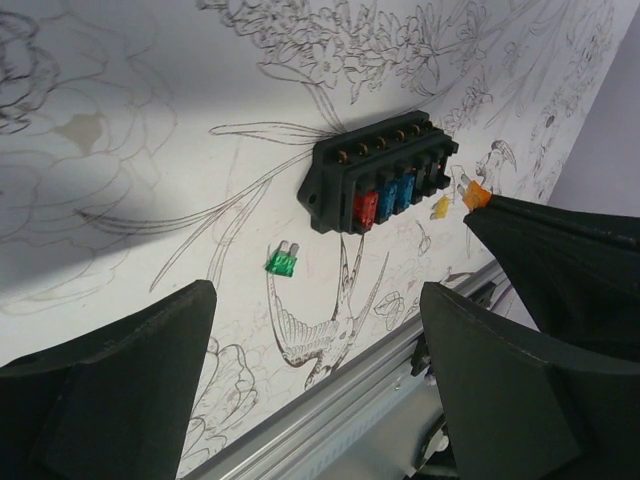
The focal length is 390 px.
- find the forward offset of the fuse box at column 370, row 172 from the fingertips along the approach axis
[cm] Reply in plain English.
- The approach-axis offset between the TCP and the fuse box at column 370, row 172 is 7.1 centimetres.
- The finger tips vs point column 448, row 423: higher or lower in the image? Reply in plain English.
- In the image, the finger tips appear higher than point column 448, row 423.
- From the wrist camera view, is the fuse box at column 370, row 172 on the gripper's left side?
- No
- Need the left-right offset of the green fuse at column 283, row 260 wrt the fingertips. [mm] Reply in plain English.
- Measured sideways from the fingers, the position of the green fuse at column 283, row 260 is 14 millimetres left.
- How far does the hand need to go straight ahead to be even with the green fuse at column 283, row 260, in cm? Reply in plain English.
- Measured along the approach axis, the fingertips are short of the green fuse at column 283, row 260 by 5.0 centimetres.
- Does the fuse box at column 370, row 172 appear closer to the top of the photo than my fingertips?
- Yes.
